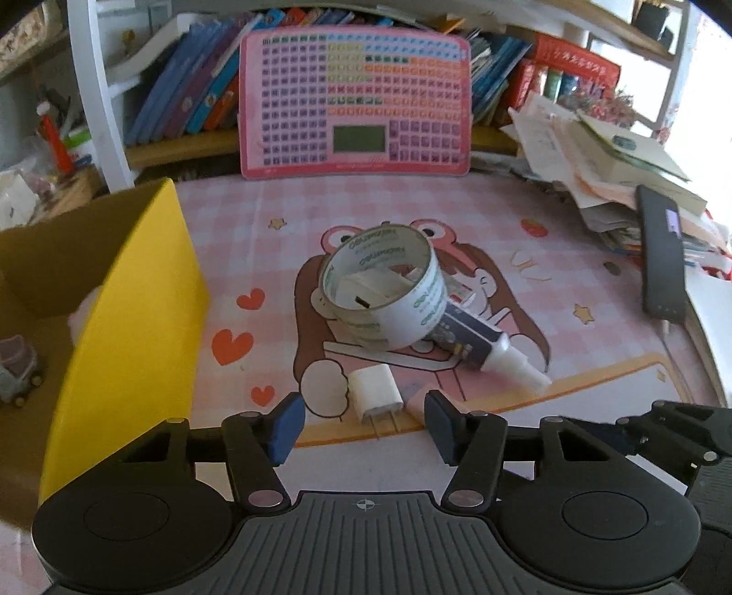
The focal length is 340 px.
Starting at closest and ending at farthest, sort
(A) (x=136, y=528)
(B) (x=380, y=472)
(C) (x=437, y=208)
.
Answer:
1. (A) (x=136, y=528)
2. (B) (x=380, y=472)
3. (C) (x=437, y=208)

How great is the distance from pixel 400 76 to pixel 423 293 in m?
0.35

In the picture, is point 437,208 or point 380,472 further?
point 437,208

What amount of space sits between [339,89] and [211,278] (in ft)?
0.96

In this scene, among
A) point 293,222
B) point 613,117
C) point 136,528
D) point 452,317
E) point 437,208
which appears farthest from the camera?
point 613,117

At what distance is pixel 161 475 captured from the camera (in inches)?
2.41

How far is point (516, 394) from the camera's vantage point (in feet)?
0.77

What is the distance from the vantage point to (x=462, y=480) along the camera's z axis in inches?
2.60

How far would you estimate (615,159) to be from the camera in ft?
0.99

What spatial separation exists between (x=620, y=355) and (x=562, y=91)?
1.761 ft

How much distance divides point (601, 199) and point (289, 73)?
414 millimetres

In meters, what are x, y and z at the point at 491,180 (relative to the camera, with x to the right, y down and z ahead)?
(0.182, -0.201, 0.454)

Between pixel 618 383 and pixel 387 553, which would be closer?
pixel 387 553

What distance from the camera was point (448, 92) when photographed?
39.1 centimetres

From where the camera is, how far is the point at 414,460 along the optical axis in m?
0.20

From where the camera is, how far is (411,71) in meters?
0.37

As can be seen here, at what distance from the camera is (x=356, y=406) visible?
0.21 meters

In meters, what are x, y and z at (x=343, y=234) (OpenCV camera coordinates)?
(-0.025, -0.084, 0.343)

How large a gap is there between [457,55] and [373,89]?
0.450 feet

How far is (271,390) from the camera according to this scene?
0.23 m

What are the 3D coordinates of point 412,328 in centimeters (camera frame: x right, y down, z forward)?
(2.9, 0.8, 22.3)

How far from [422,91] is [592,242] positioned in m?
0.30

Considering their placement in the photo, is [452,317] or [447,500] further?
[452,317]
